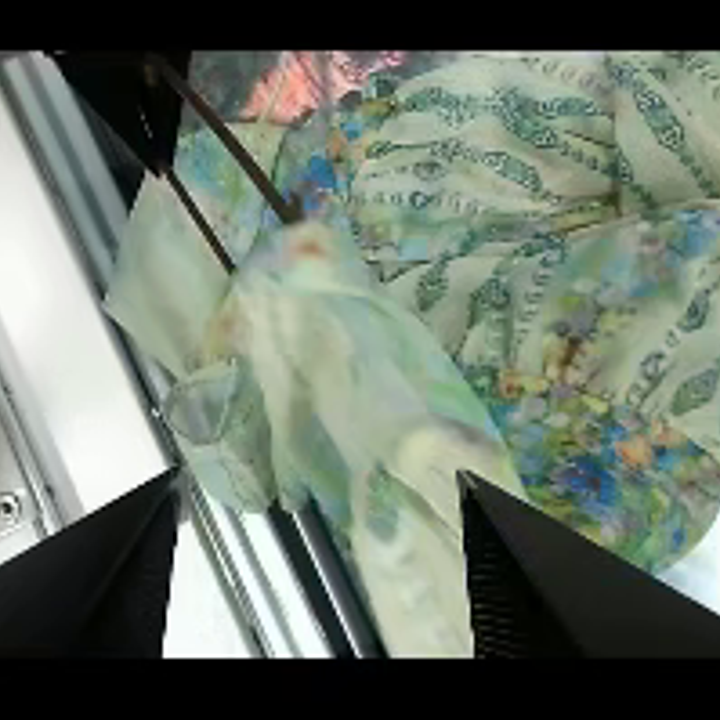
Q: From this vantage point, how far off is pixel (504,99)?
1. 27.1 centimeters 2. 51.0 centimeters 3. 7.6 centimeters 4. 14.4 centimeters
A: 2
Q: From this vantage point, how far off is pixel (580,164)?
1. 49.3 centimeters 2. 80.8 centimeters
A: 1
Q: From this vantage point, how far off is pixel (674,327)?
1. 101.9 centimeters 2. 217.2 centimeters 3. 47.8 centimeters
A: 3
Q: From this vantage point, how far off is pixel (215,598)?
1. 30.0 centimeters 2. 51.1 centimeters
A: 2
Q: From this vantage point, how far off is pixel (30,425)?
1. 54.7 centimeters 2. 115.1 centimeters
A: 1
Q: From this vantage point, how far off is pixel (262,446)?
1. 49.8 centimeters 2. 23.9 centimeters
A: 1
